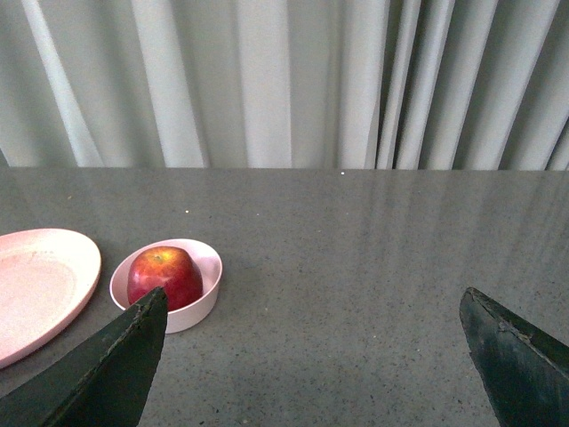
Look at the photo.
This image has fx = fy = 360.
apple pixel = (164, 277)
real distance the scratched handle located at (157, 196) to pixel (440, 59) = Not in the image
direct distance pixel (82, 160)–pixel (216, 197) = 332 mm
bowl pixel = (209, 271)
